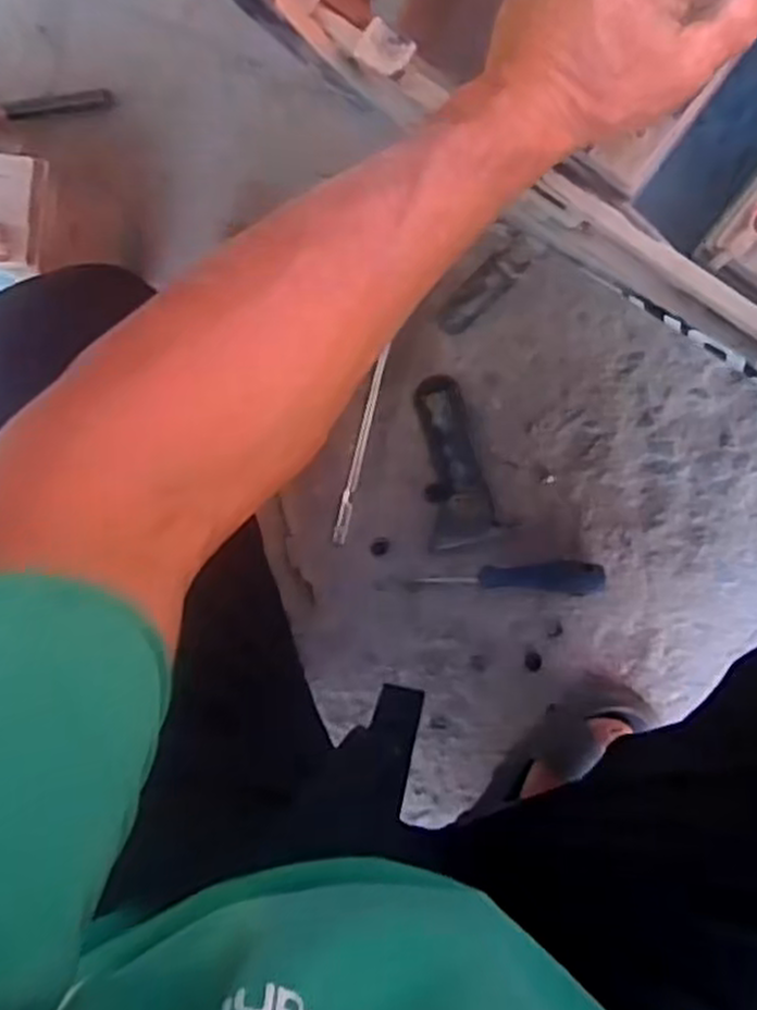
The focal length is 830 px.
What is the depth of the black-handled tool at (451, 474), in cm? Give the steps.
Opposite edges: (446, 375), (466, 547)
True span across the view ≈ 14.5 cm
Span in pixels = √((466 − 446)² + (547 − 375)²) = 173 px
Distance = focal length × true span / span in pixels = 830 × 14.5 / 173 = 69.6 cm
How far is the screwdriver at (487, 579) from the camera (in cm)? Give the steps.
Opposite edges: (393, 582), (607, 580)
True span across the view ≈ 18.1 cm
Span in pixels = √((607 − 393)² + (582 − 580)²) = 214 px
Distance = focal length × true span / span in pixels = 830 × 18.1 / 214 = 70.2 cm
